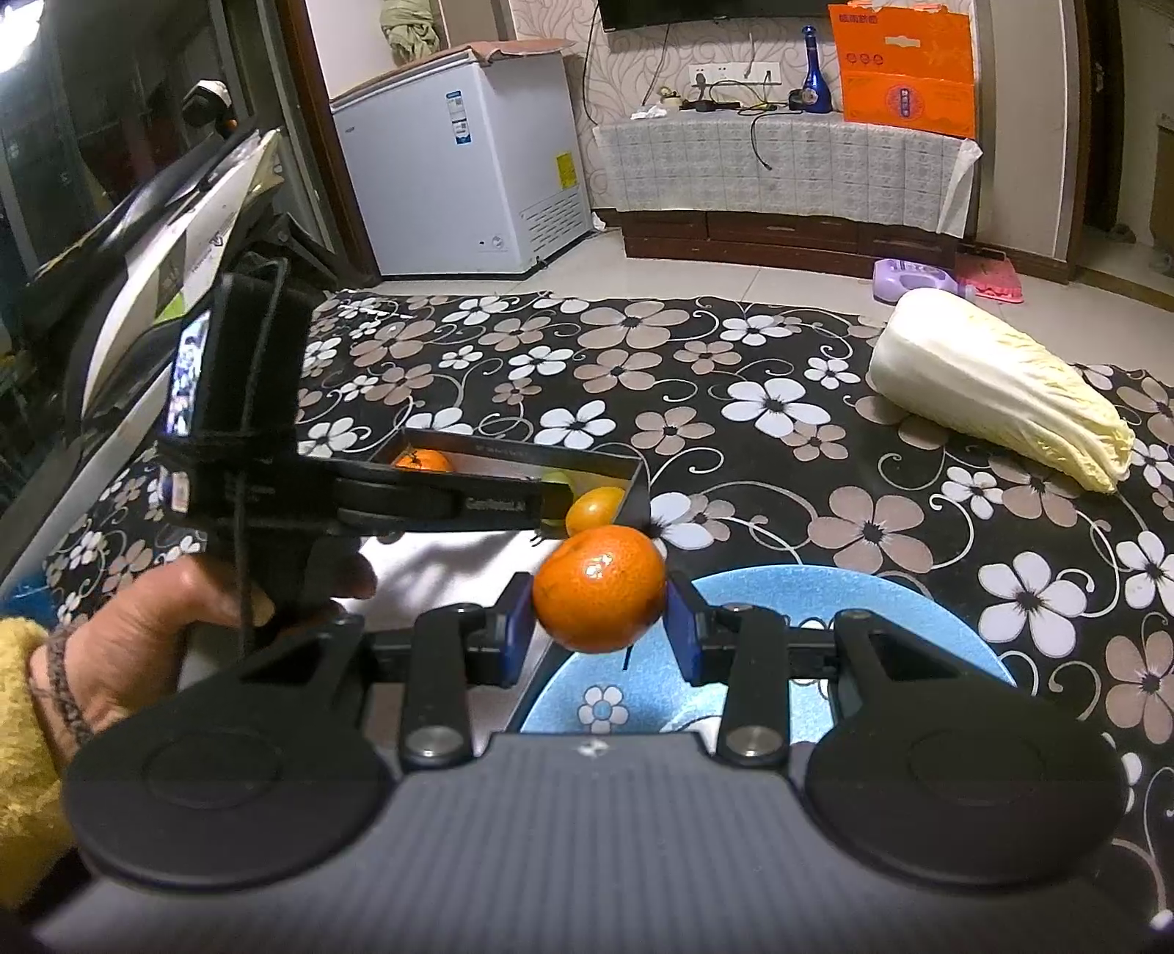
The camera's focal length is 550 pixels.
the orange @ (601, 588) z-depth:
0.125 m
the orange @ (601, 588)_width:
0.034 m
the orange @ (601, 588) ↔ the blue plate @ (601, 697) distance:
0.113 m
